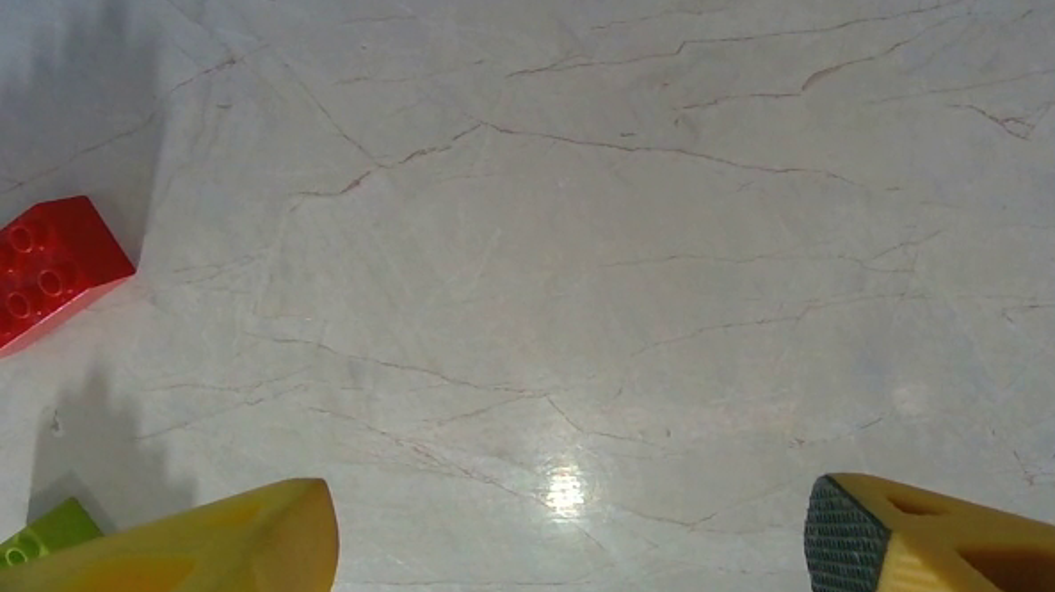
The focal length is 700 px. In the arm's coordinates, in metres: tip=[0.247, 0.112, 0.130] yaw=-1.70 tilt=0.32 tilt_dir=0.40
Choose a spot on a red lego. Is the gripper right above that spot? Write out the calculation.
Red lego: at (61, 256)
Going straight down, the gripper lands at: (636, 296)
Gap right in the image ~ -0.181 m
Gap up in the image ~ 0.012 m
Image right, in the arm's axes = (cos(yaw), sin(yaw)) = (cos(-1.70), sin(-1.70)) = (-0.129, -0.992)
Image up, in the arm's axes = (-sin(yaw), cos(yaw)) = (0.992, -0.129)
Move = gap right * image right + gap up * image up = -0.181 * (-0.129, -0.992) + 0.012 * (0.992, -0.129) = (0.035, 0.178) m
New position = tip + move = (0.247, 0.112) + (0.035, 0.178) = (0.282, 0.290) m
Distance to move = sqrt(0.035**2 + 0.178**2) = 0.181 m
Lined up (within 0.02 m)? 0.181 >= 0.02, so no
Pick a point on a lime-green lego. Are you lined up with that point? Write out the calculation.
Lime-green lego: at (64, 528)
Going straight down, the gripper lands at: (636, 296)
Gap right in the image ~ -0.213 m
Gap up in the image ~ -0.095 m
Image right, in the arm's axes = (cos(yaw), sin(yaw)) = (cos(-1.70), sin(-1.70)) = (-0.129, -0.992)
Image up, in the arm's axes = (-sin(yaw), cos(yaw)) = (0.992, -0.129)
Move = gap right * image right + gap up * image up = -0.213 * (-0.129, -0.992) + (-0.095) * (0.992, -0.129) = (-0.067, 0.224) m
New position = tip + move = (0.247, 0.112) + (-0.067, 0.224) = (0.180, 0.336) m
Distance to move = sqrt((-0.067)**2 + 0.224**2) = 0.234 m
Lined up (within 0.02 m)? 0.234 >= 0.02, so no
